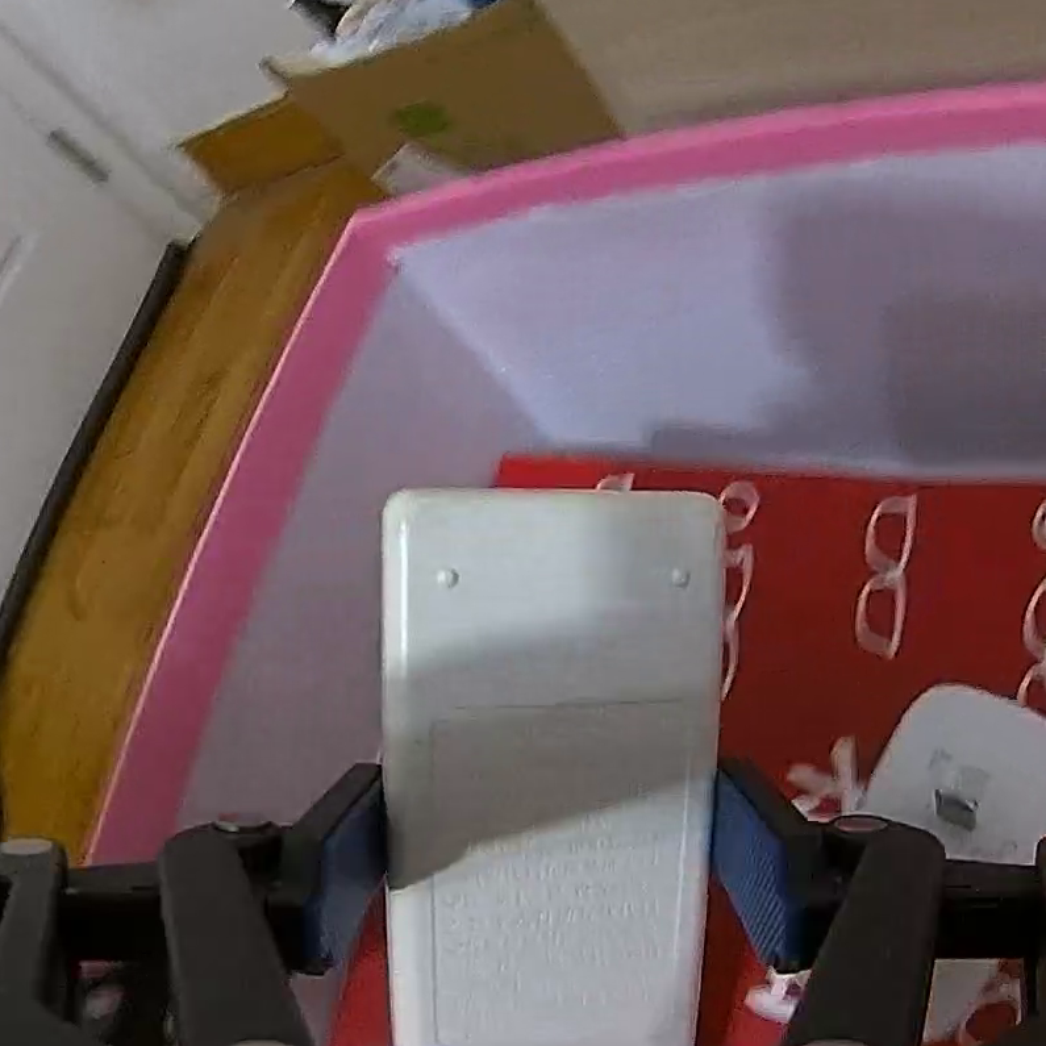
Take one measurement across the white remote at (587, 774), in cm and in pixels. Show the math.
True size ≈ 4.3 cm
Edge pixels: (383, 773), (715, 776)
Apparent size = √((715 - 383)² + (776 - 773)²) = 332 px
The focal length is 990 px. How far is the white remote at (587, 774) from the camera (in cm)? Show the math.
Depth = focal length × true size / apparent size = 990 × 4.3 / 332 = 12.8 cm
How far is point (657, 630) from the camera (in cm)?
12.6
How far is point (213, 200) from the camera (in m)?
1.360
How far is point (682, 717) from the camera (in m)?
0.126
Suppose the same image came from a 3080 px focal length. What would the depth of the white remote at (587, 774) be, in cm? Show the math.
Depth = focal length × true size / apparent size = 3080 × 4.3 / 332 = 39.9 cm
